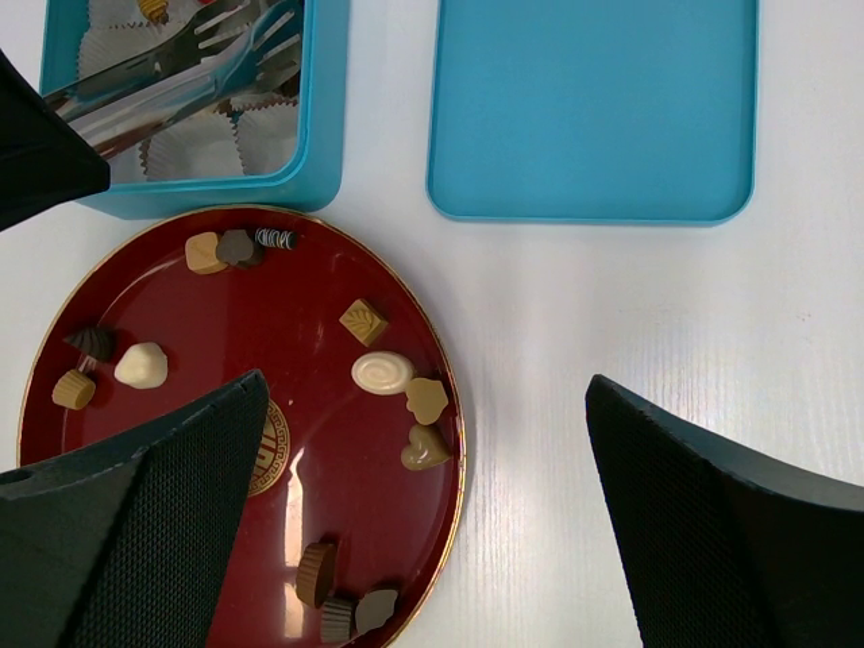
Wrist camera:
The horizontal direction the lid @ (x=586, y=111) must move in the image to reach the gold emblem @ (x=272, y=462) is left.
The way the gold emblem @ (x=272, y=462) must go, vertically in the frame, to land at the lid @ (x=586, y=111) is up.
